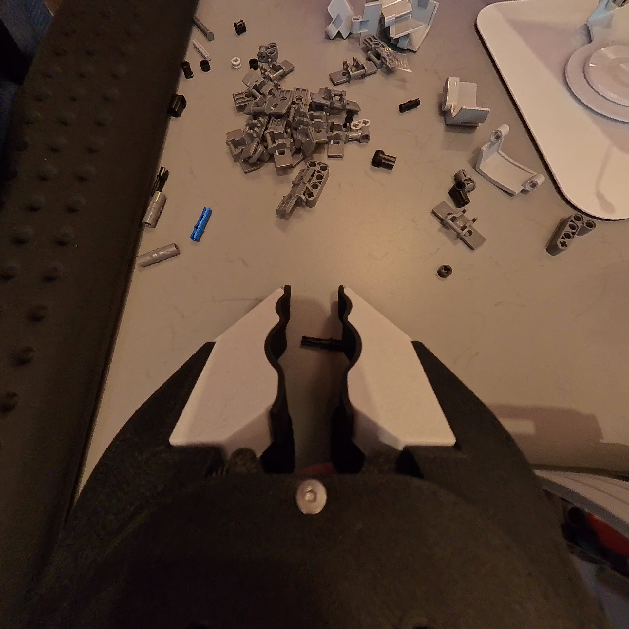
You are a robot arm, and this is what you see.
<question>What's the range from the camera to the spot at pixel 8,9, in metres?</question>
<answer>0.193</answer>
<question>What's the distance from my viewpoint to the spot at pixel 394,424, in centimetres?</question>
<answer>6.7</answer>
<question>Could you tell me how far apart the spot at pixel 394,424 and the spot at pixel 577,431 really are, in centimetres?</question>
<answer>14.4</answer>
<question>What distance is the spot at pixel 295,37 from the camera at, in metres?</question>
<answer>0.227</answer>
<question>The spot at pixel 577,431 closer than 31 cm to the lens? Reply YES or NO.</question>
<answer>YES</answer>
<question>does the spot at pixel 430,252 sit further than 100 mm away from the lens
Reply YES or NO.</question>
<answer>YES</answer>
